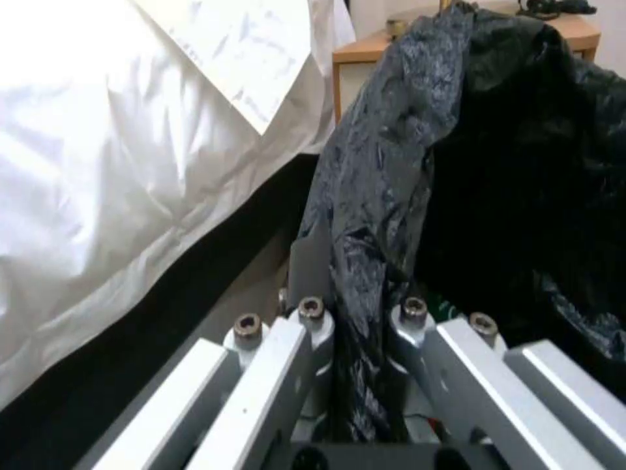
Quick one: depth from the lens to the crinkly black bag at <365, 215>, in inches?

The camera is 4.5 inches from the crinkly black bag at <365, 215>.

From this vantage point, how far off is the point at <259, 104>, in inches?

The camera is 14.3 inches from the point at <259, 104>.

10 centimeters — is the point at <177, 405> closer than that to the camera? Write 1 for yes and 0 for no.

1

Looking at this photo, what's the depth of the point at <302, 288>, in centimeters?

The depth is 11.3 centimeters.

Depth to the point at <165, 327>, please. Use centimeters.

Somewhere near 44.5 centimeters.

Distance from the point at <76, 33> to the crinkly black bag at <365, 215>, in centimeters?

I get 30.2 centimeters.

